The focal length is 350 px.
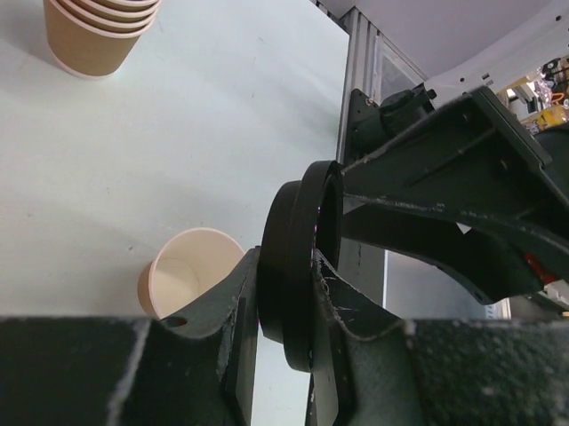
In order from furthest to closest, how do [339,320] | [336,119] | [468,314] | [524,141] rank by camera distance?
[468,314]
[336,119]
[524,141]
[339,320]

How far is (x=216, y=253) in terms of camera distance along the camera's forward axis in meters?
0.32

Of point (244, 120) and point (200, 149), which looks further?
point (244, 120)

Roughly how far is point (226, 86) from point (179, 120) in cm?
9.2

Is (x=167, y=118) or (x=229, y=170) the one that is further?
(x=229, y=170)

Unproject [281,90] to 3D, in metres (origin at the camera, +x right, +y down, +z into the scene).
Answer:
(-0.009, -0.187, 0.516)

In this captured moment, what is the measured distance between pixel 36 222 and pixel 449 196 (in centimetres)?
31.8

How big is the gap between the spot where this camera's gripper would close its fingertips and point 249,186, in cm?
29.7

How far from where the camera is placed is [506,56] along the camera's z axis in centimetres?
41.3

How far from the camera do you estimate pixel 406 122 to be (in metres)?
0.49

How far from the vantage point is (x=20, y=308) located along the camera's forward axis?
0.27 meters

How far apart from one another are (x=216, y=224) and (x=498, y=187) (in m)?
0.30

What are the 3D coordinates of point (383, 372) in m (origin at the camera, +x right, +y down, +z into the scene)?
(0.013, 0.021, 0.046)

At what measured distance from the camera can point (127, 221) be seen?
1.108ft

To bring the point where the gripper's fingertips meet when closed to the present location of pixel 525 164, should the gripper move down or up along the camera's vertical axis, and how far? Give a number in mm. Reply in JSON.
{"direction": "up", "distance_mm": 40}

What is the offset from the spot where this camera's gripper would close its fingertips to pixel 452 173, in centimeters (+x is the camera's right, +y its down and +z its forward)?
(8.3, -3.8, 2.1)

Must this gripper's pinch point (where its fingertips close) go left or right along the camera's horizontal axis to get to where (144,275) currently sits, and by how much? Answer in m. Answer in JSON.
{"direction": "left", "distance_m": 0.120}

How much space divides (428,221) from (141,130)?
0.30m

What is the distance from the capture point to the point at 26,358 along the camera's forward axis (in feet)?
0.10

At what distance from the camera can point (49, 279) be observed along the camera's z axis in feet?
0.95

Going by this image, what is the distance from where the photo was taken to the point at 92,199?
323mm

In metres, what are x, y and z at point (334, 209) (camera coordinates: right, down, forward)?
(0.024, -0.003, 0.177)

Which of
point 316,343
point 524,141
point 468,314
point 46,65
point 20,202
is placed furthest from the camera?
point 468,314

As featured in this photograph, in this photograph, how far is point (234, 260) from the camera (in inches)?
12.34

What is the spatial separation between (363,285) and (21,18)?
50.1cm

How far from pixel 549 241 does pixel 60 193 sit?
1.166 ft
